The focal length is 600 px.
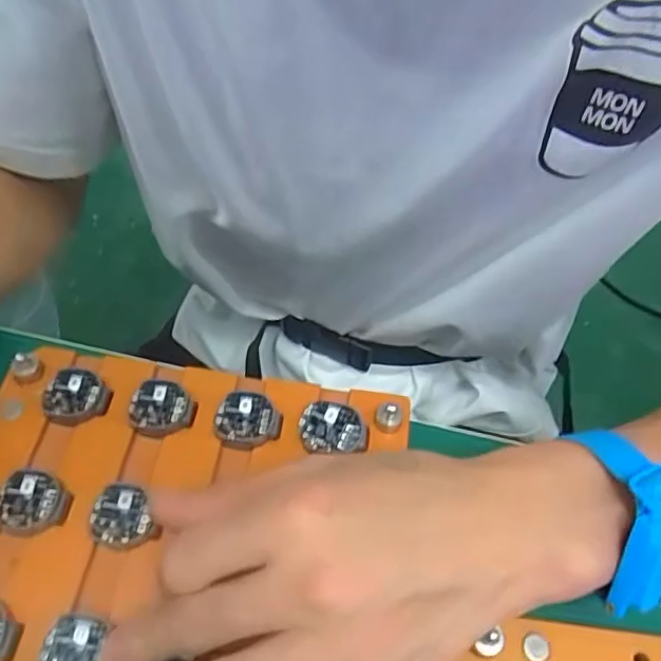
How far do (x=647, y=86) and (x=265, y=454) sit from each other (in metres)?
0.21

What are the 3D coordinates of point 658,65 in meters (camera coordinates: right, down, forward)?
(0.117, -0.095, 0.215)

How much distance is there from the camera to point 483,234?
0.978ft

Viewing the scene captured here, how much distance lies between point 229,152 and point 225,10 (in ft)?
0.21

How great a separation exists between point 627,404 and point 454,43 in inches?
46.41

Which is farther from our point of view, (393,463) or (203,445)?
(203,445)

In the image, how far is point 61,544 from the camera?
238mm

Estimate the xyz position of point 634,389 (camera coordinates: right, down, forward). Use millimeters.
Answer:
(618, 119, 1224)

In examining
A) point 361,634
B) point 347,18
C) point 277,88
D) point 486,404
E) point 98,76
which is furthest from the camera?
point 486,404

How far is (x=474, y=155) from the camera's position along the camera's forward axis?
26.4 cm

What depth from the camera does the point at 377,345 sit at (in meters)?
0.45

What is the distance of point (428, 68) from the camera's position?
239 millimetres

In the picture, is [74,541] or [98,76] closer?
[74,541]

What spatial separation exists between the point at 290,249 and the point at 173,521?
6.94 inches

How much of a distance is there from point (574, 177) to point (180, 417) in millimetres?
205

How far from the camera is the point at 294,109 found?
0.26 m

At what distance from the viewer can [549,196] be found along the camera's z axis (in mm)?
275

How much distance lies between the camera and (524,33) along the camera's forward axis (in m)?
0.22

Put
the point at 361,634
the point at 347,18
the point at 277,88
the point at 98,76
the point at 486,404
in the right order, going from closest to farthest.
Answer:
the point at 361,634
the point at 347,18
the point at 277,88
the point at 98,76
the point at 486,404

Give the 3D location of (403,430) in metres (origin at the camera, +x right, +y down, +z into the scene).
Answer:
(0.033, 0.045, 0.274)

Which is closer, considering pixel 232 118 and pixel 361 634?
pixel 361 634

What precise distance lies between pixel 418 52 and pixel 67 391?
0.21m

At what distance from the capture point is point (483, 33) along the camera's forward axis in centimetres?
22.2
